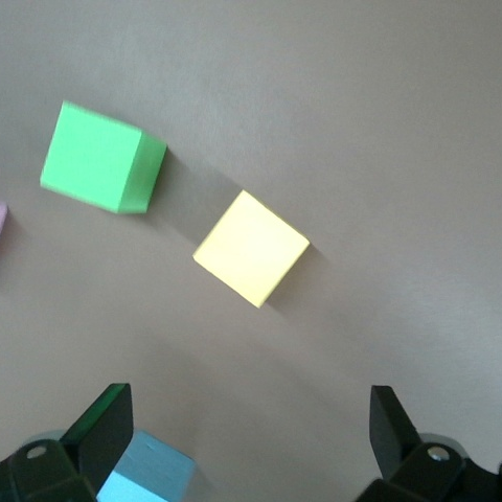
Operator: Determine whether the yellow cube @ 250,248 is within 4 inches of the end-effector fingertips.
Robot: Nope.
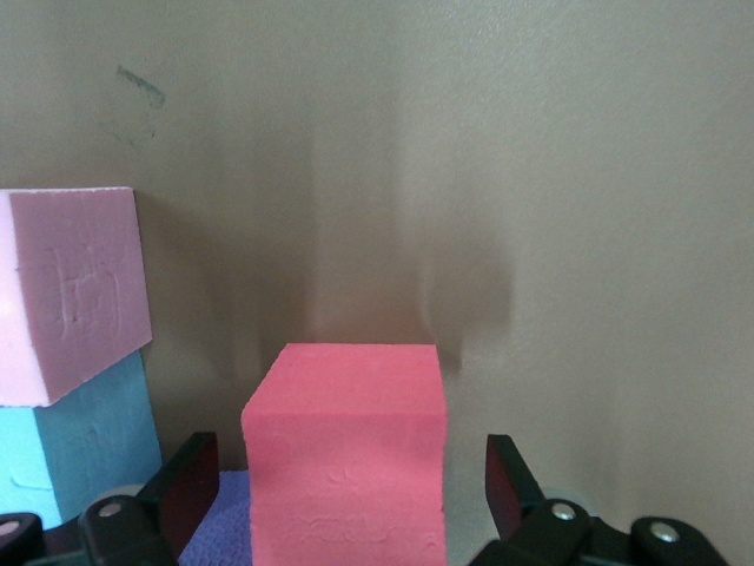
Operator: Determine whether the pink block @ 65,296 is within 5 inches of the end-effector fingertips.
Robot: Yep.
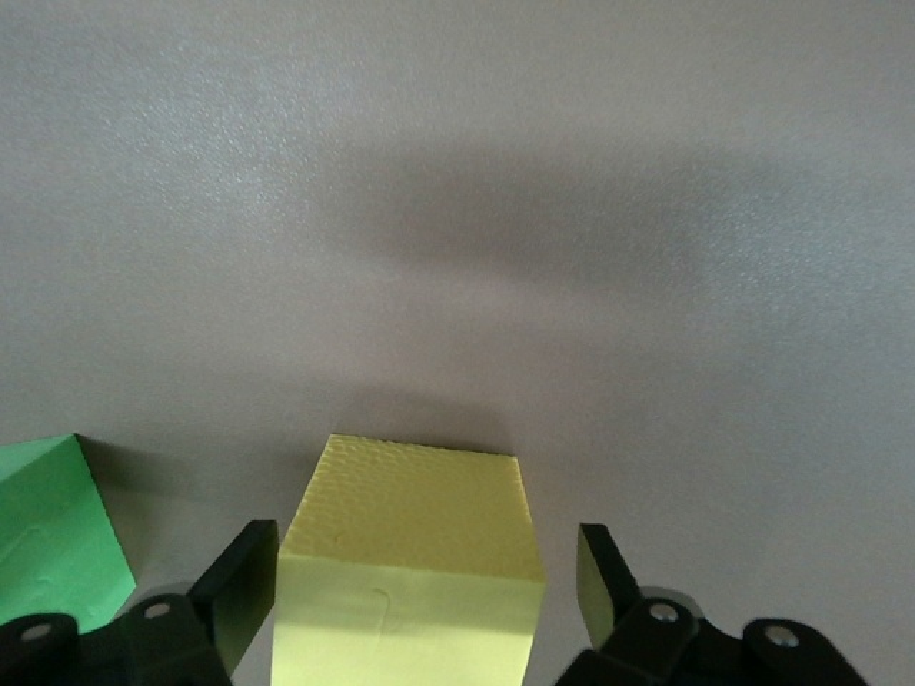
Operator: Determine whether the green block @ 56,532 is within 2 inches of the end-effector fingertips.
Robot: Nope.
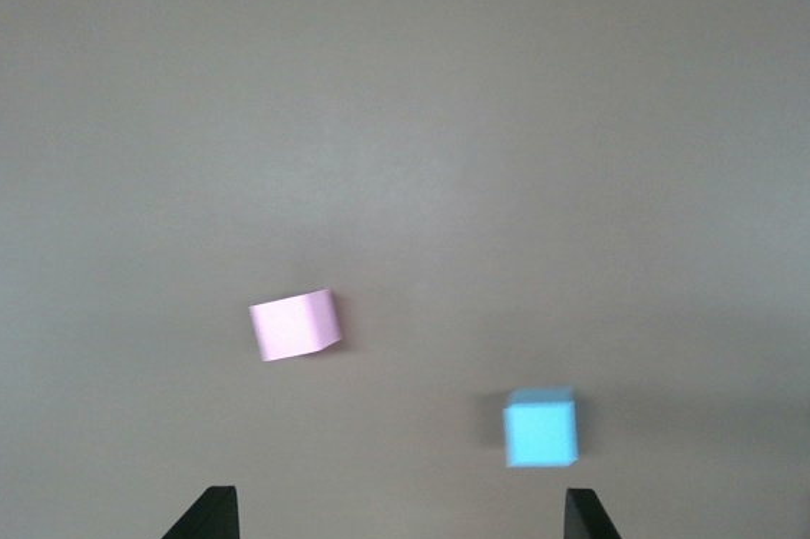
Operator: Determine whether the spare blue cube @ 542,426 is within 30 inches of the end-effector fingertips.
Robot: Yep.
